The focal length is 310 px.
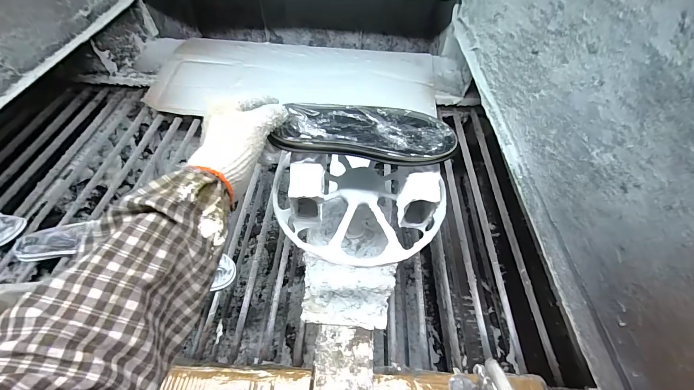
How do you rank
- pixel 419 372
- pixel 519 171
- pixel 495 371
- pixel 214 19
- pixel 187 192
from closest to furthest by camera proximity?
1. pixel 187 192
2. pixel 495 371
3. pixel 419 372
4. pixel 519 171
5. pixel 214 19

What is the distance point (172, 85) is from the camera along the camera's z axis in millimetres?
1098

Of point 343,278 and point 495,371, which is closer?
point 495,371

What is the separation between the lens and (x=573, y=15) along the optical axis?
0.58m

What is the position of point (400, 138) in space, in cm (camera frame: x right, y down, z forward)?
(7.2, -7.6, 41.4)

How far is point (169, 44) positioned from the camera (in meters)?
1.26

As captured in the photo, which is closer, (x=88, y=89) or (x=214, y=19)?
(x=88, y=89)

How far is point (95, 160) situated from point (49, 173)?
0.12 meters

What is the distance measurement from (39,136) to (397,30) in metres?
1.56

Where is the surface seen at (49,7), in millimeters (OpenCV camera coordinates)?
(-845, -533, 877)

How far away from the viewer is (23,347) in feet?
0.65

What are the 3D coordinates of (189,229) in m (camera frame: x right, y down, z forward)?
(-0.141, 0.031, 0.275)

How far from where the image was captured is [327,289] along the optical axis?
594mm

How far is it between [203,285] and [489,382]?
0.35 metres

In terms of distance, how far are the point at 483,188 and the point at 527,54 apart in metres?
0.59

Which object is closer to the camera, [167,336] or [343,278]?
[167,336]

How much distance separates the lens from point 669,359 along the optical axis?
376mm

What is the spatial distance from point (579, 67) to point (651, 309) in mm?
416

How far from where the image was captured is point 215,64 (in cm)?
115.5

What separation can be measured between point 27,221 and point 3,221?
0.04 metres

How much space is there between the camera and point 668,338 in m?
0.38

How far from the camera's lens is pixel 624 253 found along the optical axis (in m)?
0.44

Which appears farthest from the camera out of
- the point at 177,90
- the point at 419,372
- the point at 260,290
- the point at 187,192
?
the point at 260,290
